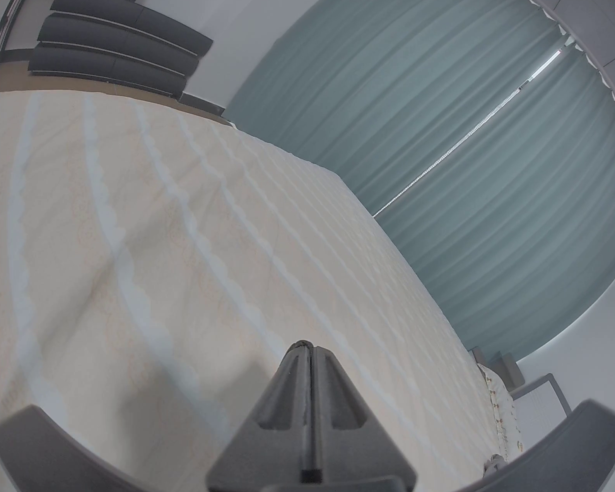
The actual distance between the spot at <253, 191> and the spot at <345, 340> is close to 10.0 inches.
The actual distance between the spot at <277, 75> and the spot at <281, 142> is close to 24.4 inches.
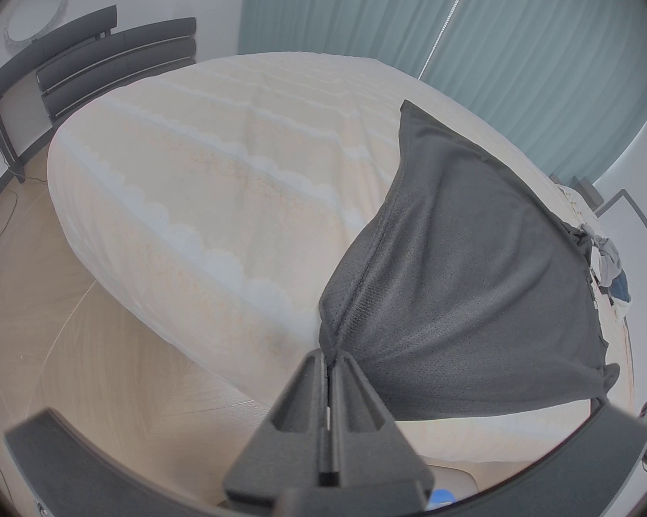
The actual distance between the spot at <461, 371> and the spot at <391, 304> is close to 2.7 inches.
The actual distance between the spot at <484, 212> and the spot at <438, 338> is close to 6.2 inches.
